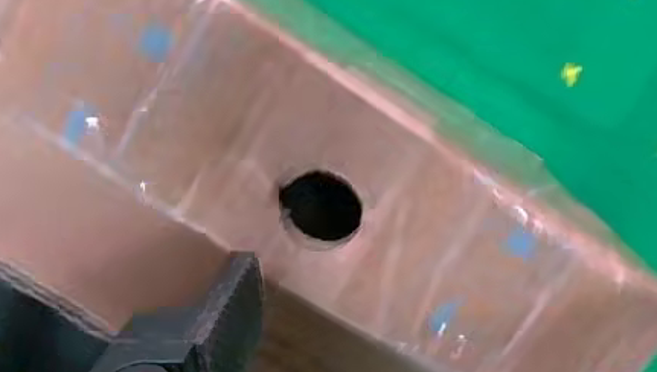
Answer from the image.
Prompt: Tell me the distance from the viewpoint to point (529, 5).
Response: 14.7 inches.

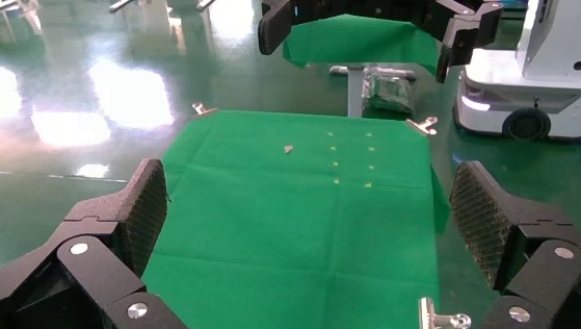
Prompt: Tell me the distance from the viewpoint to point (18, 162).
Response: 79.5 inches.

